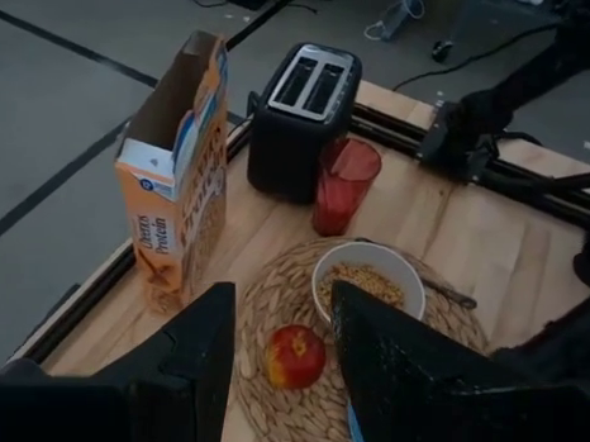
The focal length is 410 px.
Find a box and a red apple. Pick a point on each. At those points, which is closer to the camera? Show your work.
Box: at (171, 157), depth: about 34.2 cm
Red apple: at (295, 347), depth: about 49.1 cm
Depths: 34.2 < 49.1
Closer: box
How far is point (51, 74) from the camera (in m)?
2.373
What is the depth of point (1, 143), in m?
2.020
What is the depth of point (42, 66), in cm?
241.9
